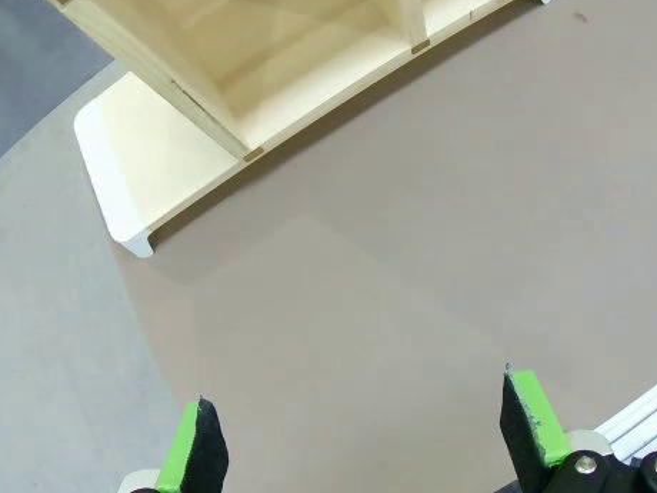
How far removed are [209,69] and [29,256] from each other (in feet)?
4.786

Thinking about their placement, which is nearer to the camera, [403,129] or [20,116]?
[403,129]

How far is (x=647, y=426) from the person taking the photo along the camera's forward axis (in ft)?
1.730

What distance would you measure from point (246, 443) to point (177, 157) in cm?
30.7

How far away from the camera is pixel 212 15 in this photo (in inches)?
20.68

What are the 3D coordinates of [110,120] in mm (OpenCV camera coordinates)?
(-254, -148, 558)

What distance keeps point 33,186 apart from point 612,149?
5.969 ft

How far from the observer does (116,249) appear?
0.585m

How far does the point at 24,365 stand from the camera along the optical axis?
1.538m

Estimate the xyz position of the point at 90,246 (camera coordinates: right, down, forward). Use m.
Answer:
(-0.763, -0.001, 1.544)

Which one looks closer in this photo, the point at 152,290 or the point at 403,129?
the point at 403,129

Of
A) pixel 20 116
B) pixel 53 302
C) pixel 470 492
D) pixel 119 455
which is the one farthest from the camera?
pixel 20 116

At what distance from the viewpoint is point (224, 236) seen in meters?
0.554

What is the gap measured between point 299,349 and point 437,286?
0.493ft

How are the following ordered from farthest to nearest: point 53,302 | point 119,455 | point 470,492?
point 53,302 → point 119,455 → point 470,492

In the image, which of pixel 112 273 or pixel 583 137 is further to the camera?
pixel 112 273

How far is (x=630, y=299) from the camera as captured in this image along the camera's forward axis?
0.438 m

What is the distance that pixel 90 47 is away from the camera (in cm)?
173.4

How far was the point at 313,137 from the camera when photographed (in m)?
0.548

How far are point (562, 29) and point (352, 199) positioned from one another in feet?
1.006

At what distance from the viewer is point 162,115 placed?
0.541m

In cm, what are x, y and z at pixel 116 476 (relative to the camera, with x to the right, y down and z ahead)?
(-64.4, 70.5, 138.4)

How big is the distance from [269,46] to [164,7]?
0.120 metres
